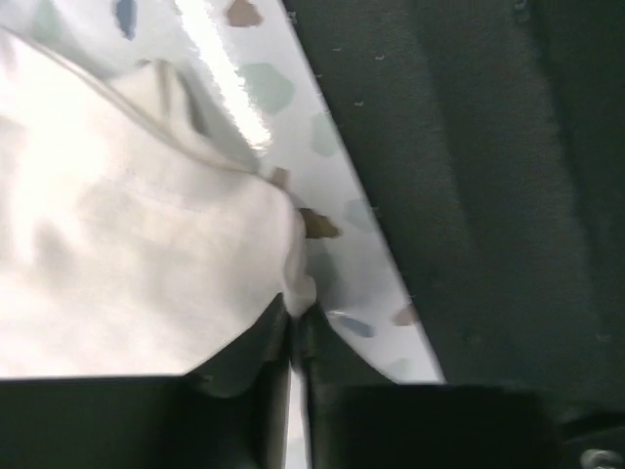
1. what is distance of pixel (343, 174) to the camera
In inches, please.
It's 5.2 in away.
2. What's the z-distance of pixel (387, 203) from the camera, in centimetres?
13.2 cm, roughly.
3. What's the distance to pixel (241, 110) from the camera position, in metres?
About 0.127 m from the camera.
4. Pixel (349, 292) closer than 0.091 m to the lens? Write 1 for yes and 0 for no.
0
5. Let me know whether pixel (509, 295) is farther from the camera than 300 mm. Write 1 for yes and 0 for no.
0
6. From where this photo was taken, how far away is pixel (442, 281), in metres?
Somewhere near 0.140 m.
